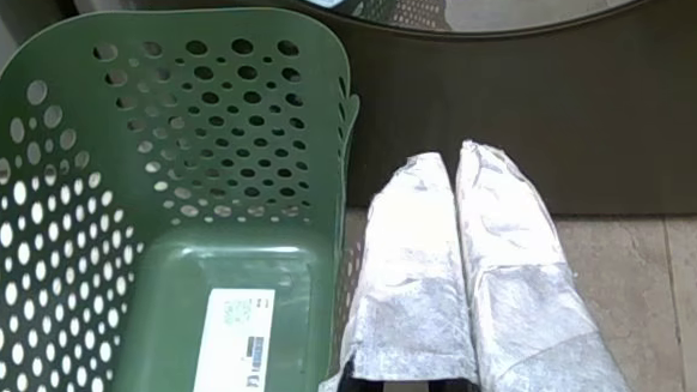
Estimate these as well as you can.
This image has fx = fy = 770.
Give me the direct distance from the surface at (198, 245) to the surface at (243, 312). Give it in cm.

9.6

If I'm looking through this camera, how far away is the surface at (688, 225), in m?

0.836

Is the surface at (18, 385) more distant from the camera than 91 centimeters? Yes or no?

No

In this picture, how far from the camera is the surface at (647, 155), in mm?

743

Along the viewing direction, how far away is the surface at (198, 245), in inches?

34.0

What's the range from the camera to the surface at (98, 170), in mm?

750

